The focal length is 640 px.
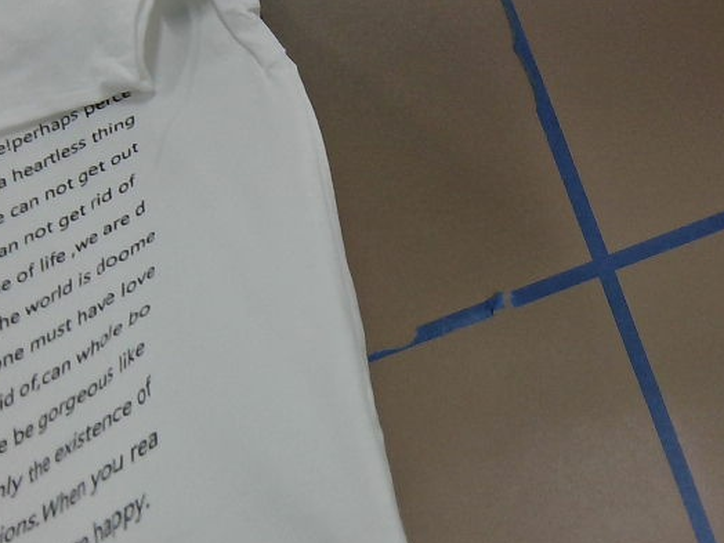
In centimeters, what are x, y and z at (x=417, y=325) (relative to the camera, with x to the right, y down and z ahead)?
(3.3, 3.2, 38.2)

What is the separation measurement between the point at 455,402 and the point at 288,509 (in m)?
0.119

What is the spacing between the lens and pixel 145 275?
14.65 inches

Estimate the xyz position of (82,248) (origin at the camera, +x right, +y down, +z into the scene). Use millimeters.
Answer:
(-165, -14, 377)

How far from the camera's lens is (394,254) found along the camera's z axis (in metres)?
0.382

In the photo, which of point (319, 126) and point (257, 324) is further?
point (319, 126)

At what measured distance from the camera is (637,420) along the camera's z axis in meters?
0.375

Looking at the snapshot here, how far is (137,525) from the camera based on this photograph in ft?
1.093

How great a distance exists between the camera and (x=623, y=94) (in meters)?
0.377

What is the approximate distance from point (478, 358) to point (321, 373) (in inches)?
3.91

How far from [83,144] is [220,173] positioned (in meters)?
0.085

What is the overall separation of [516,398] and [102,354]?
0.239 m

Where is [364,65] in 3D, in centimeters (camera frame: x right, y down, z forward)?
(0.1, -12.4, 38.3)

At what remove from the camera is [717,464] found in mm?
373

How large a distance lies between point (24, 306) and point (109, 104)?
0.426 ft

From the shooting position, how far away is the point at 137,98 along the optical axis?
38.4cm

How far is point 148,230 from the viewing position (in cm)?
37.7

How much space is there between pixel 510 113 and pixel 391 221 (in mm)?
96

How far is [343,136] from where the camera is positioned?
1.258 feet
